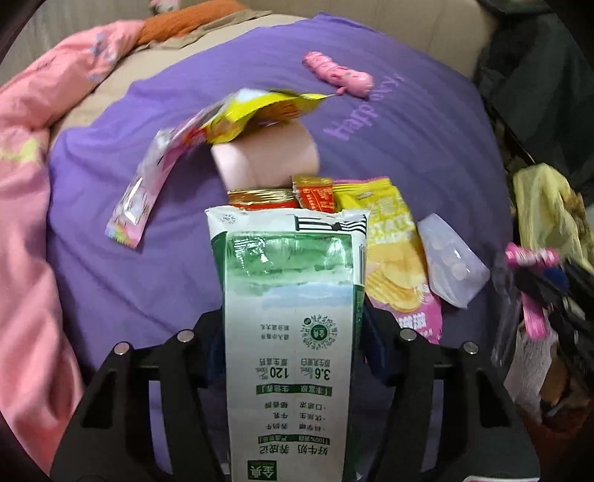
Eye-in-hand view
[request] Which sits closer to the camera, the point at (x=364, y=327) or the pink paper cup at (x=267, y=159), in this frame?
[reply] the point at (x=364, y=327)
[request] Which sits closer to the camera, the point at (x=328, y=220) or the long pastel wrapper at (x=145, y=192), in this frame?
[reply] the point at (x=328, y=220)
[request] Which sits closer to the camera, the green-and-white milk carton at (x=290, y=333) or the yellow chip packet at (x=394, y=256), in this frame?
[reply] the green-and-white milk carton
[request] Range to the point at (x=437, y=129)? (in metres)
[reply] around 0.227 metres
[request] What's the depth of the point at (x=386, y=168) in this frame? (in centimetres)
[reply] around 18.9 centimetres
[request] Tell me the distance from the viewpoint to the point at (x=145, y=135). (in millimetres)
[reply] around 196 millimetres
